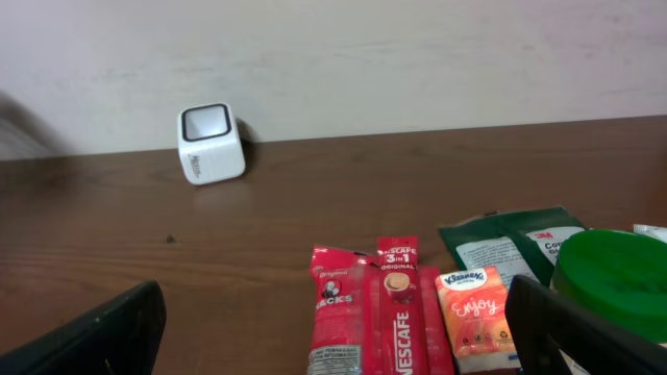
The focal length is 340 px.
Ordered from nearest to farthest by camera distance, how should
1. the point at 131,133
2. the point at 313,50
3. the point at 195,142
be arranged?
the point at 195,142 < the point at 313,50 < the point at 131,133

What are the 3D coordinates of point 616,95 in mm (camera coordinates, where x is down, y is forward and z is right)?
(-154, 567, 484)

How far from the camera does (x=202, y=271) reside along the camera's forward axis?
1.159ft

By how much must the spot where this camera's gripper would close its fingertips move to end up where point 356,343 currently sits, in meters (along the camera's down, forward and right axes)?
(0.071, 0.132, 0.018)

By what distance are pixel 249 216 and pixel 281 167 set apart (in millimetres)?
129

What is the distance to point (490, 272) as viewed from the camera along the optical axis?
27.2 centimetres

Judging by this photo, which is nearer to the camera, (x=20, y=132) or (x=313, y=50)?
(x=313, y=50)

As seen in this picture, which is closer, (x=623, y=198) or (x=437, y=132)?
(x=623, y=198)

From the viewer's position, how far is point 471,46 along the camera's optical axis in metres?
0.534

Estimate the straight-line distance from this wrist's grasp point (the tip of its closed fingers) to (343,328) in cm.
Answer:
15.8

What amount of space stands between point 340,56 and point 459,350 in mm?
462

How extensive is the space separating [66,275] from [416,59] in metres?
0.557

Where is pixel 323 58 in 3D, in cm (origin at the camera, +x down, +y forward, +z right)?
(-20.9, 55.4, -1.1)

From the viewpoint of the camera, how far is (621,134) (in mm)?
519

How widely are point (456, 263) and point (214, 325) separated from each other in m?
0.232

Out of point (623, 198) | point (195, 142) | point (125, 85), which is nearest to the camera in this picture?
point (623, 198)

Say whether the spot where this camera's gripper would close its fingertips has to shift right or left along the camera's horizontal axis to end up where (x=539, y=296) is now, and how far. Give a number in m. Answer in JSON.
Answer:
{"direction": "right", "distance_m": 0.051}

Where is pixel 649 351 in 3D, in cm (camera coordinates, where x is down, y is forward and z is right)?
(2.9, 6.0, 5.6)

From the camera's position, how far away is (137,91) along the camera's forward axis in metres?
0.594

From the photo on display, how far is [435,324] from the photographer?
0.231m

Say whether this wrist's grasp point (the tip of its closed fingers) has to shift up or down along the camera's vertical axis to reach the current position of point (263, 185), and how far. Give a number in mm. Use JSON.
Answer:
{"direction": "up", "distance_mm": 35}

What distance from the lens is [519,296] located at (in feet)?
0.293

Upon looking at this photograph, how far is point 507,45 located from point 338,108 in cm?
28.7

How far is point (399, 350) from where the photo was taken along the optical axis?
211 millimetres

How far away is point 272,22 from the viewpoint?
52.8 centimetres

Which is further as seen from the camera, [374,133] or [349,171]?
[374,133]

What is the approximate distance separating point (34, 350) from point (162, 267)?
333mm
